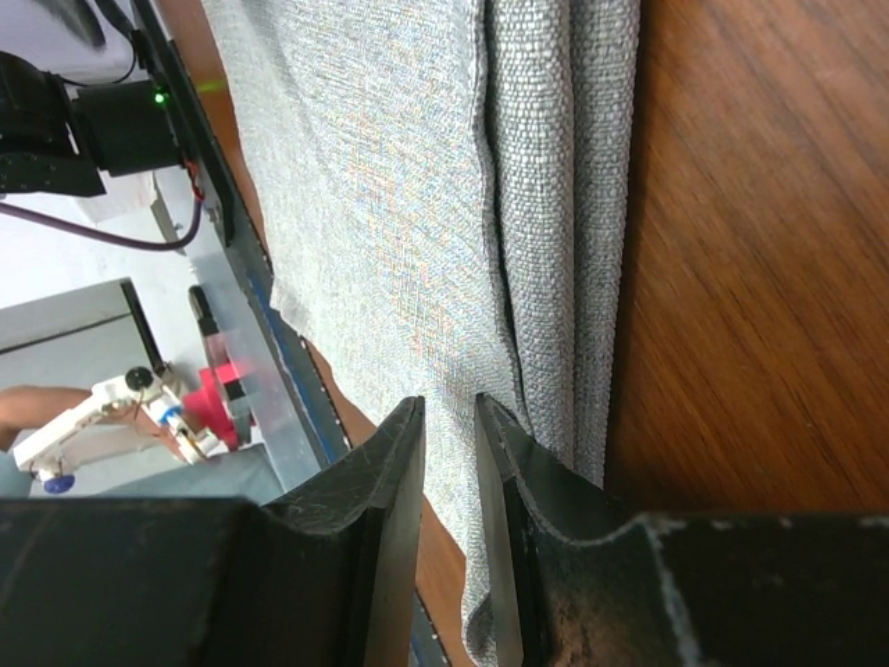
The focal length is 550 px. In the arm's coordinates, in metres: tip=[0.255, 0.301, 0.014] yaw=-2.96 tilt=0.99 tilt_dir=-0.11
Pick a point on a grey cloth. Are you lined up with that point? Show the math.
Grey cloth: pixel (446, 277)
Spot straight below the gripper: (464, 401)
Gap right in the picture ≈ -0.005 m
Gap up in the picture ≈ 0.038 m
Picture right, in the arm's axes = (cos(yaw), sin(yaw)) = (cos(-2.96), sin(-2.96)) = (-0.984, -0.181)
Picture up, in the arm's axes = (-sin(yaw), cos(yaw)) = (0.181, -0.984)
Move = gap right × picture right + gap up × picture up = -0.005 × (-0.984, -0.181) + 0.038 × (0.181, -0.984) = (0.012, -0.036) m
Goal = tip + move = (0.255, 0.301) + (0.012, -0.036) = (0.267, 0.265) m
Length of the move = √(0.012² + (-0.036)²) = 0.038 m
Lined up (within 0.02 m)? 0.038 ≥ 0.02, so no
